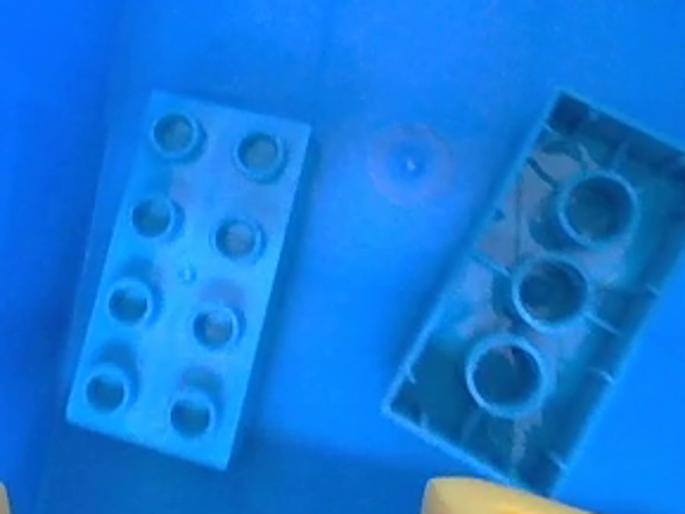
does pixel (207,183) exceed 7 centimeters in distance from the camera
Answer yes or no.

yes

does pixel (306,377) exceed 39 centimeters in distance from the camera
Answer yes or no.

no

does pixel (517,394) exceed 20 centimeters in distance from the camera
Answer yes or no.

no

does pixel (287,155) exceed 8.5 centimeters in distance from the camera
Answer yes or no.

yes

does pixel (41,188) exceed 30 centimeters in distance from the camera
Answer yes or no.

no

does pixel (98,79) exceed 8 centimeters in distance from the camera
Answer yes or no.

yes

